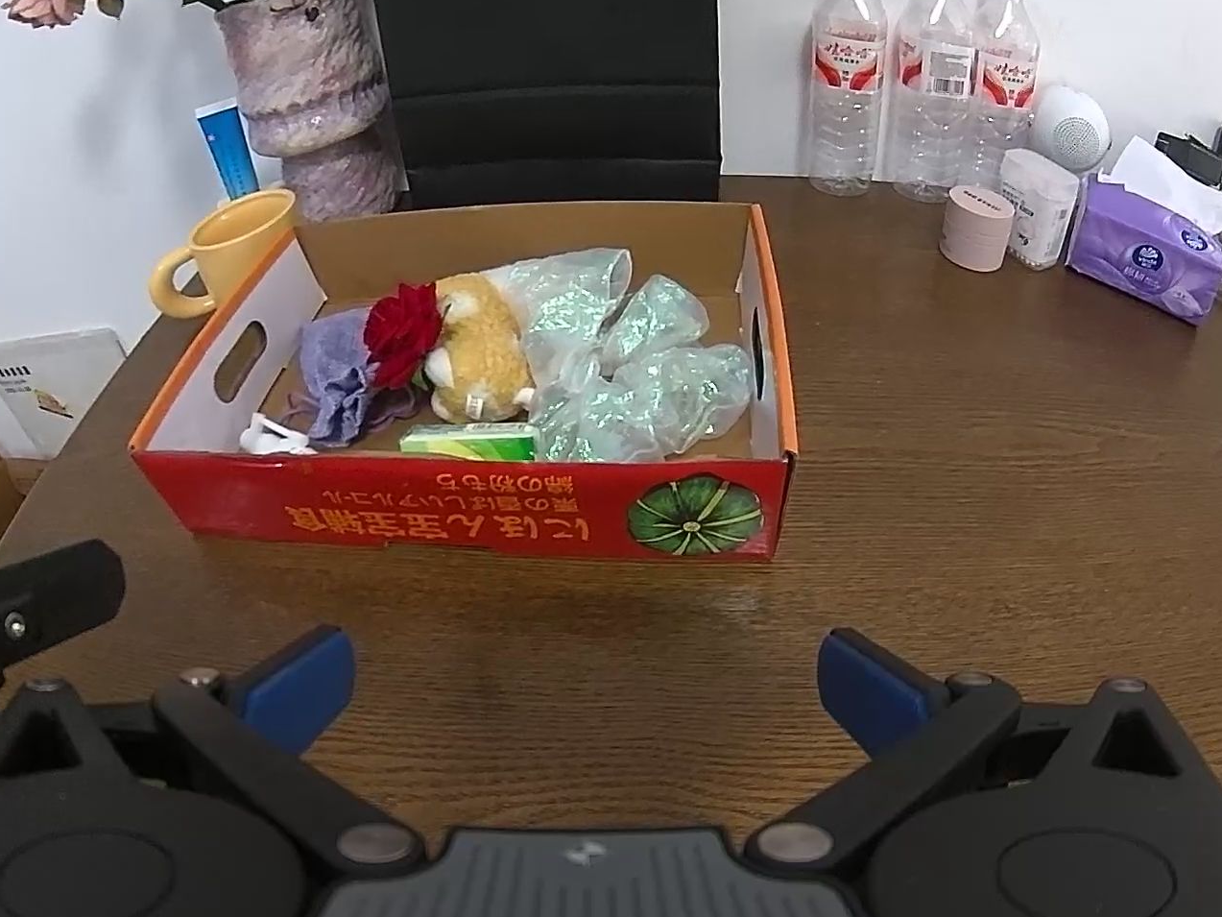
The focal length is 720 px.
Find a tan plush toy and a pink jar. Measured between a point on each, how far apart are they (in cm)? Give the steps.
Tan plush toy: pixel (479, 352), depth ≈ 37.3 cm
Pink jar: pixel (978, 228), depth ≈ 46.5 cm
Offset in the image plane ≈ 37.5 cm
Depth offset = 46.5 - 37.3 = 9.2 cm
Distance = √(offset in the image plane² + depth offset²) = √(37.5² + 9.2²) = 38.6 cm
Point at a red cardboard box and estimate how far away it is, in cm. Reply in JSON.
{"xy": [484, 521], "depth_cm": 32.3}
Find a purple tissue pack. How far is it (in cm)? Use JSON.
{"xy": [1149, 261], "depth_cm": 42.4}
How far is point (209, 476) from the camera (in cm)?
32.1
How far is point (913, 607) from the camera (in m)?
0.301
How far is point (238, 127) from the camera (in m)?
0.549
